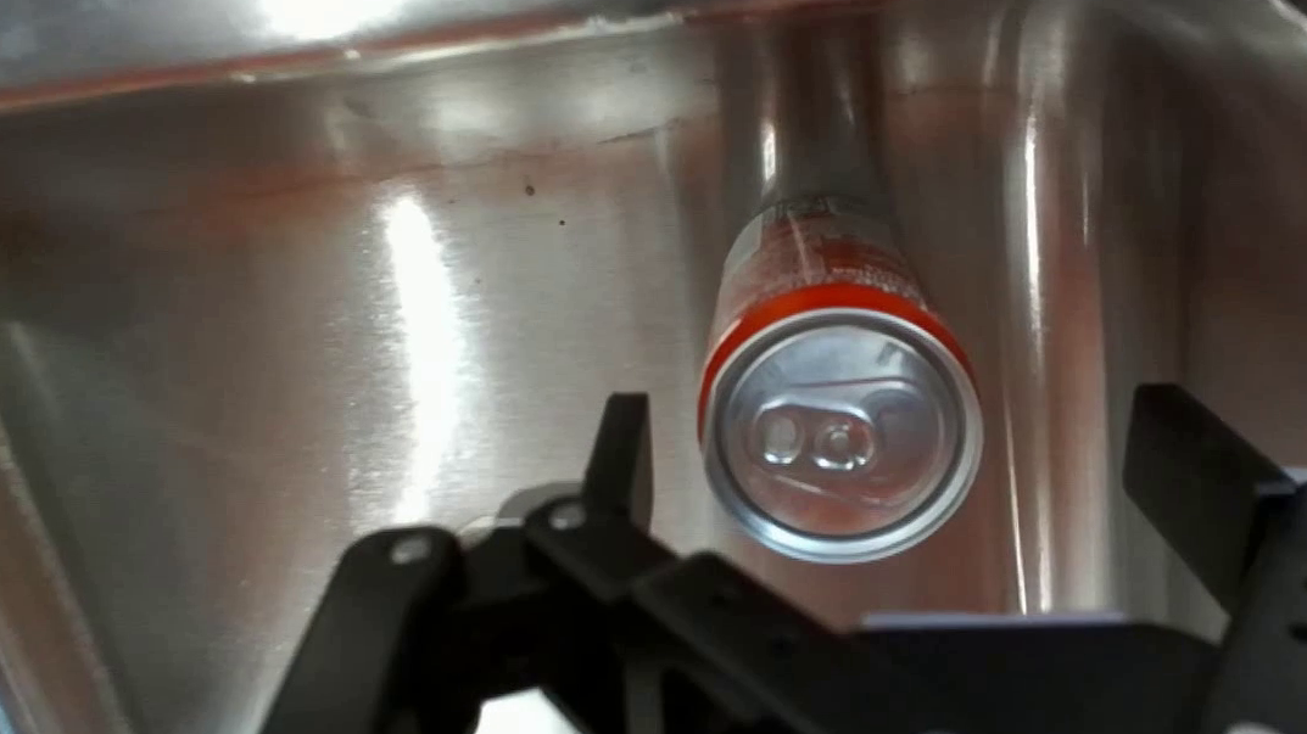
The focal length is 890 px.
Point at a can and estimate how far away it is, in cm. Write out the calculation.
Location: (841, 421)
Edge pixels: (702, 379), (971, 379)
Size in the image = 971 - 702 = 269 px
True size ≈ 4.9 cm
Distance = focal length × true size / size in the image = 890 × 4.9 / 269 = 16.2 cm
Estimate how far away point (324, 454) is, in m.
0.293
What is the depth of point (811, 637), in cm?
8.7
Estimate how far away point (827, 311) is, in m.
0.162
